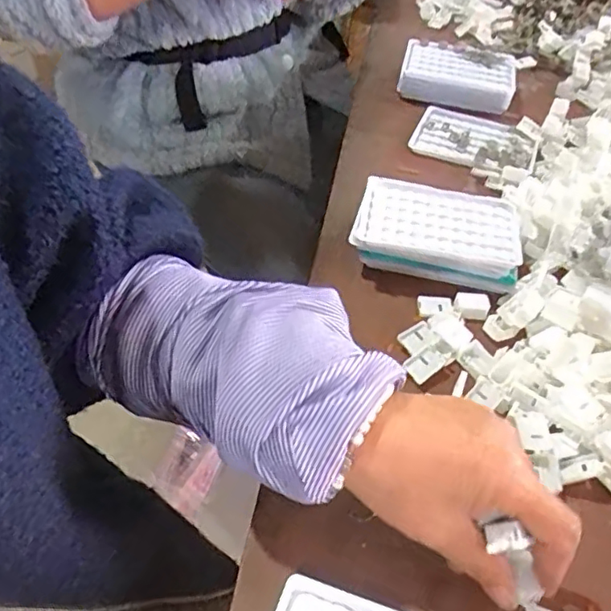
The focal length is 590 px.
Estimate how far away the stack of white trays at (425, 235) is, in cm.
49.7
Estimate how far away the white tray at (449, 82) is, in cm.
69.9
